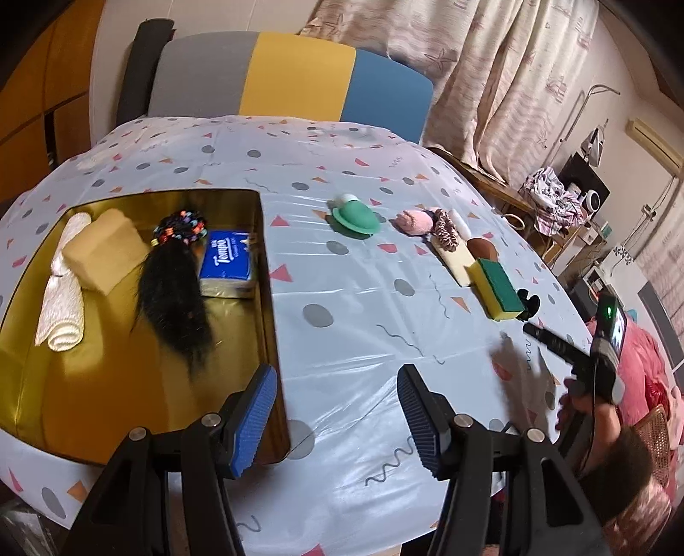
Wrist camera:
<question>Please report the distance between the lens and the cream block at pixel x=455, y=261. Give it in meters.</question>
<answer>~0.395 m</answer>
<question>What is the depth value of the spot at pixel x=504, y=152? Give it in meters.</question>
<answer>~1.066 m</answer>
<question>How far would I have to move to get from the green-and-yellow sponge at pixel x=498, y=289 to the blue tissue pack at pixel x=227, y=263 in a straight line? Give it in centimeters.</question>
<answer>~37.2 cm</answer>
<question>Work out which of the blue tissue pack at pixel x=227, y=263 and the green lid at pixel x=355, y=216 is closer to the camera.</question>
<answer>the blue tissue pack</answer>
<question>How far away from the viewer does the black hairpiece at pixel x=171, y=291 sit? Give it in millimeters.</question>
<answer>~178 mm</answer>
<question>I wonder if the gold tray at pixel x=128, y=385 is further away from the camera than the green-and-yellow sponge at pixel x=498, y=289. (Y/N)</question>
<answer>N</answer>
